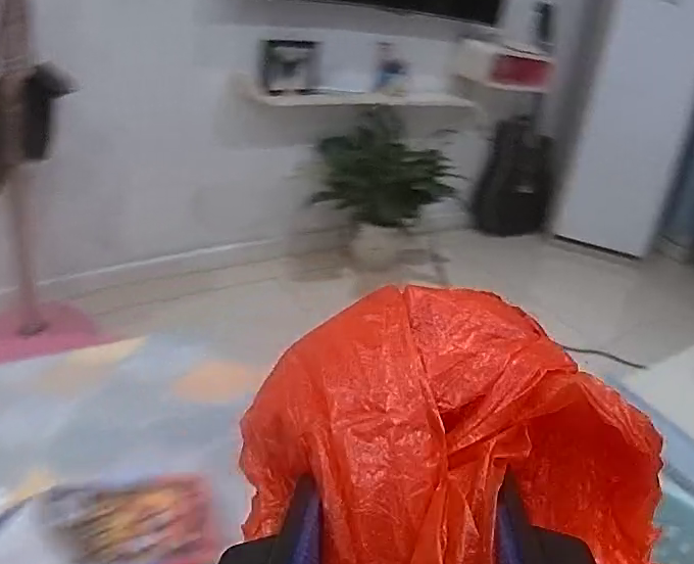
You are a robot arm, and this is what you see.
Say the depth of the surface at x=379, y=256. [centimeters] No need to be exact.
216

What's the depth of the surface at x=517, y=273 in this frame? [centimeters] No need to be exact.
237

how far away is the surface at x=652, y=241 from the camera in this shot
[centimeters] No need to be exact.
258

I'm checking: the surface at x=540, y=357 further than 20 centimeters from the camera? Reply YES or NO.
NO

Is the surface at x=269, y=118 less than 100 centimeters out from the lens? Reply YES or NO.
NO

